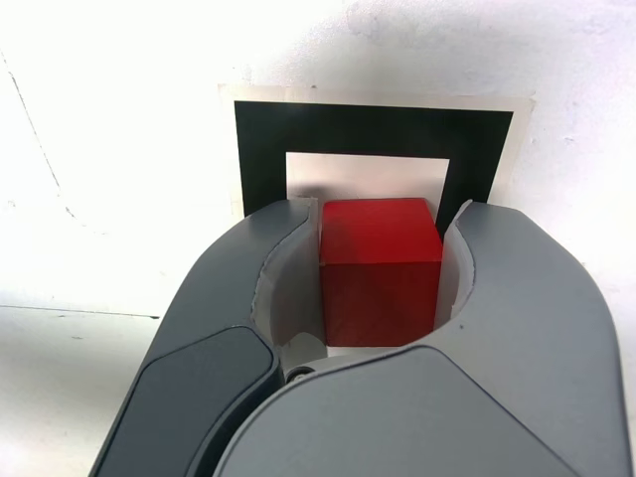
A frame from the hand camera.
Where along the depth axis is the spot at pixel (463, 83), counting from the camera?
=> 12.9 centimetres, roughly.
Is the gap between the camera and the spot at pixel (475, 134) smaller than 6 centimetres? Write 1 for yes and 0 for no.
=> 0
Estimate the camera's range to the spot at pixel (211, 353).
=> 7.1 centimetres or so.
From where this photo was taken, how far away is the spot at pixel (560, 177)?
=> 14.5 centimetres from the camera.
